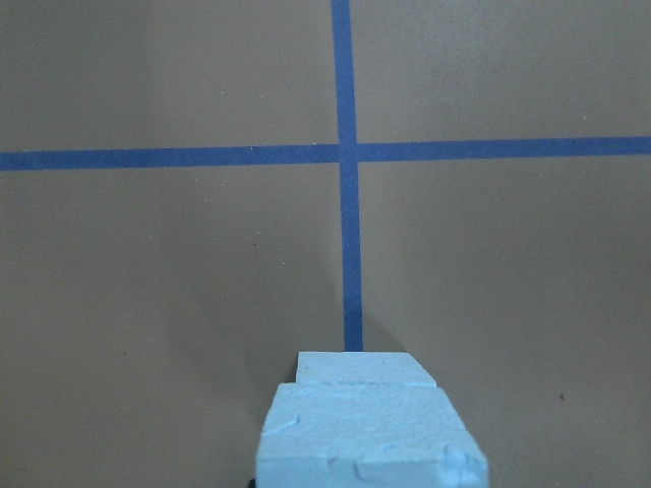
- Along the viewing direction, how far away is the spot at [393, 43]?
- 25.7 cm, roughly.
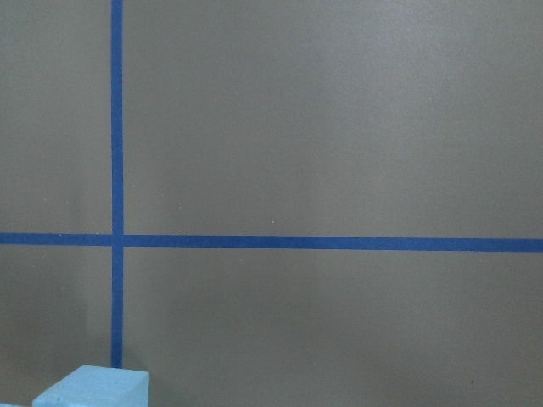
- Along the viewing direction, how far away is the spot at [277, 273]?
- 31.3 cm, roughly.
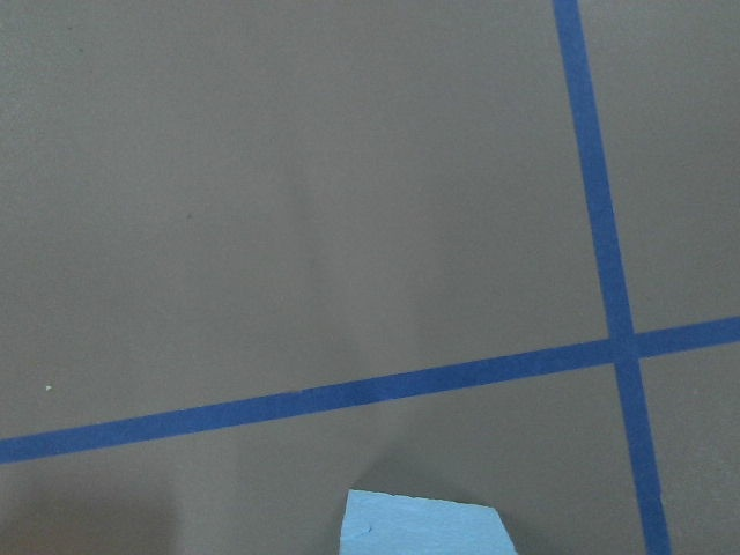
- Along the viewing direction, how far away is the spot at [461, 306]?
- 21.6 cm, roughly.
